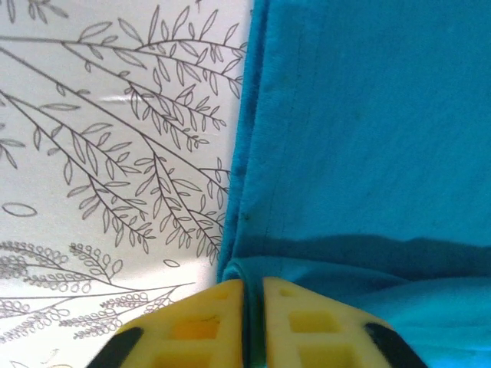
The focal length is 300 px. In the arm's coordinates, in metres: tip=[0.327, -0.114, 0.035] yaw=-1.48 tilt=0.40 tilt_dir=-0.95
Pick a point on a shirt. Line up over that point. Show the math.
Shirt: at (368, 115)
Going straight down, the gripper lands at: (241, 274)
Offset right in the picture ~ 0.052 m
Offset up in the picture ~ 0.053 m
Picture right, in the arm's axes = (cos(yaw), sin(yaw)) = (cos(-1.48), sin(-1.48)) = (0.091, -0.996)
Picture up, in the arm's axes = (-sin(yaw), cos(yaw)) = (0.996, 0.091)
Move = offset right * picture right + offset up * picture up = 0.052 * (0.091, -0.996) + 0.053 * (0.996, 0.091) = (0.058, -0.047) m
New position = tip + move = (0.327, -0.114) + (0.058, -0.047) = (0.385, -0.161) m
Distance to move = sqrt(0.058**2 + (-0.047)**2) = 0.075 m
Already lined up (within 0.02 m)? 0.075 >= 0.02, so no
